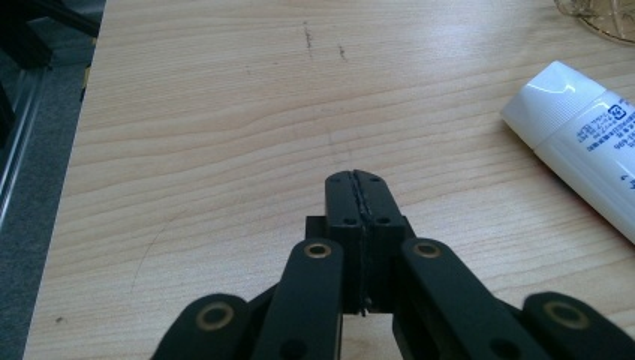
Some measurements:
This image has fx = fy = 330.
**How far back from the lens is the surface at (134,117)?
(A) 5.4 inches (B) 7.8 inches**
B

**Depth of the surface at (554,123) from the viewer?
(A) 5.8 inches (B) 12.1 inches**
A

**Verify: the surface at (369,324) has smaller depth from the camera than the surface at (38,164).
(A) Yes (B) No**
A

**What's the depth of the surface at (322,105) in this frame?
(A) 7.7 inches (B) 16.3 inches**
A

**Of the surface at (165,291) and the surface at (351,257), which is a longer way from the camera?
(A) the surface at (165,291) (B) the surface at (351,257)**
A

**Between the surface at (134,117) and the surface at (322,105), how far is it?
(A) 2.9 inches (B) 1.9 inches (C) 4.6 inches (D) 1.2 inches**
C

